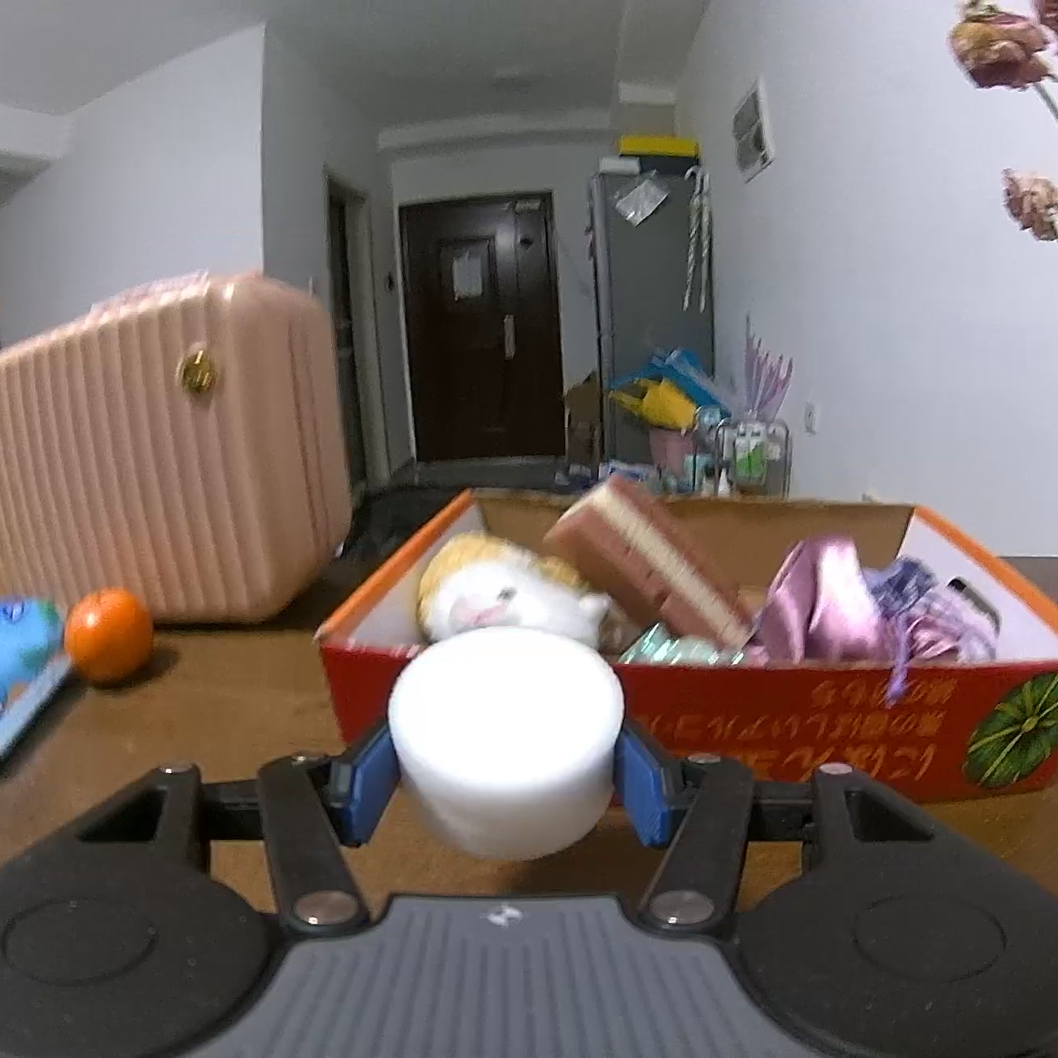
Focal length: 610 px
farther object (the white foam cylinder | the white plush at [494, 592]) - The white plush.
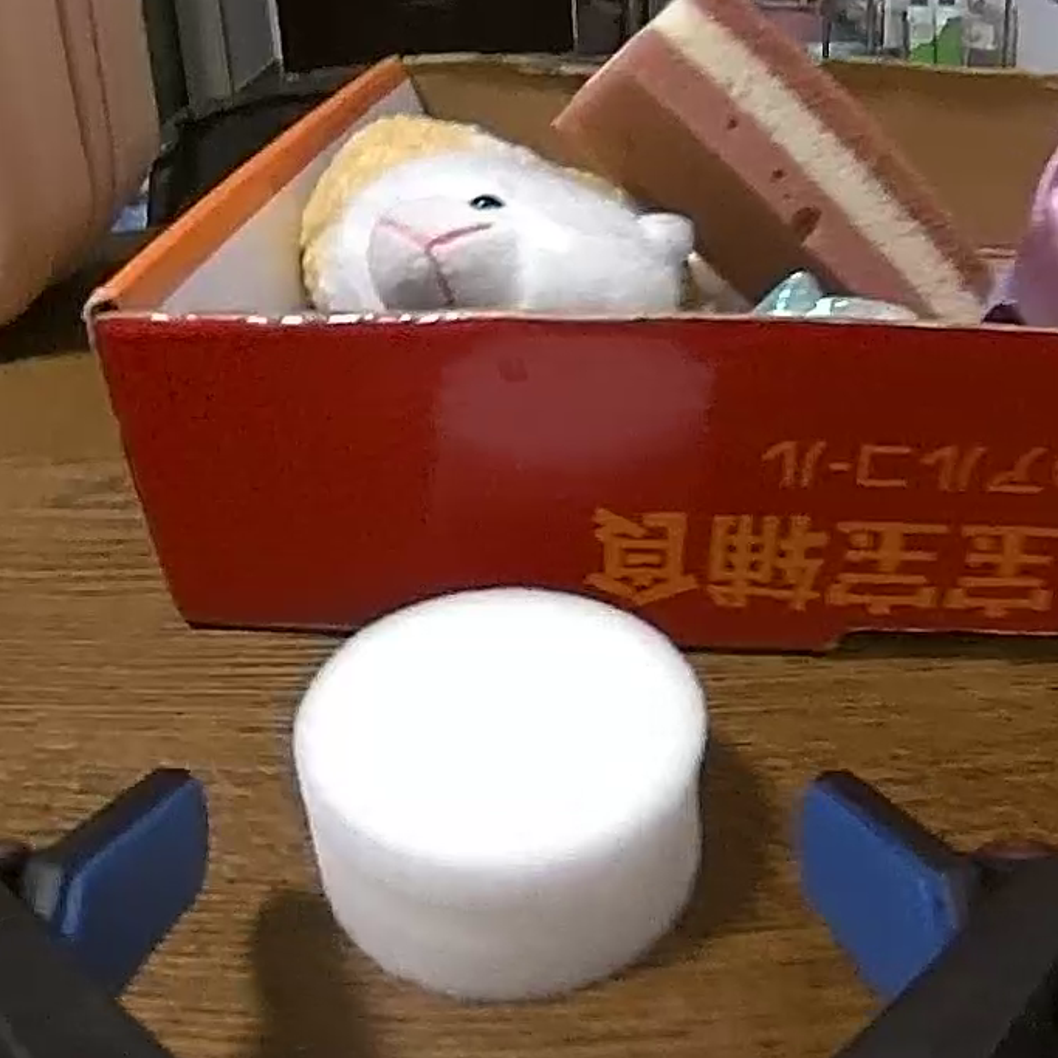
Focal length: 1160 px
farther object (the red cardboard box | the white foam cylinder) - The red cardboard box.
